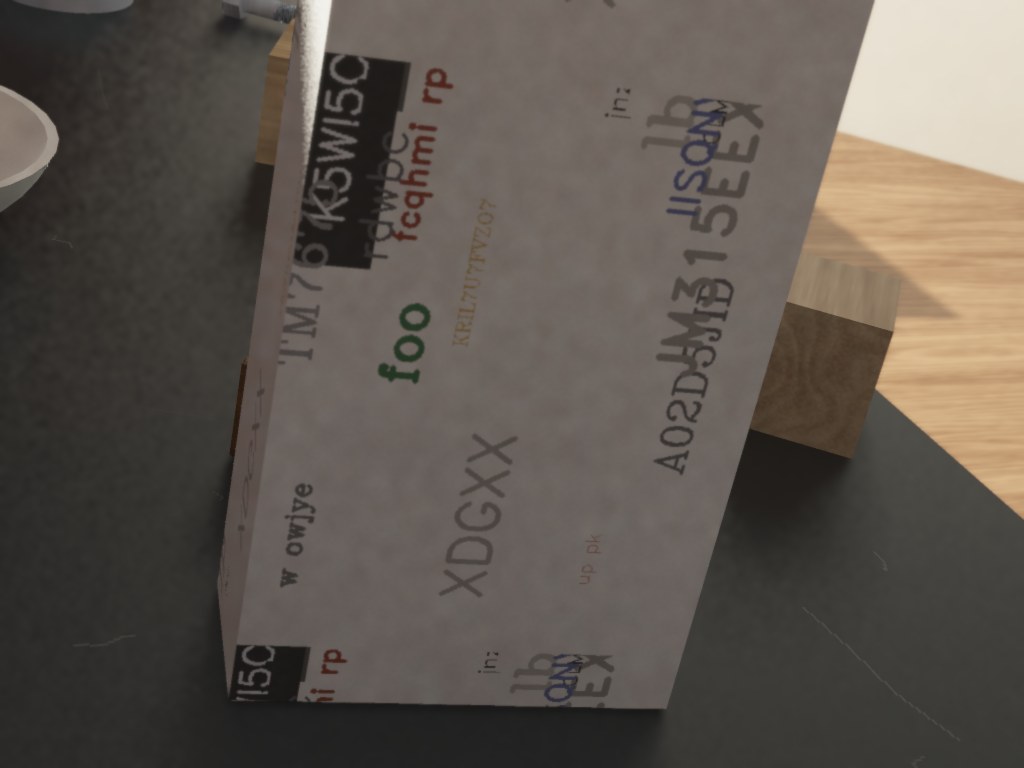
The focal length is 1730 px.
What's the camera depth reading for point (x=744, y=34) in meters? Digits only.
0.279
quick check: the cube at (x=827, y=354) or point (x=310, y=159) closer to cam?
point (x=310, y=159)
Does point (x=463, y=225) sit beyond the 0.12 meters mark from the camera?
yes
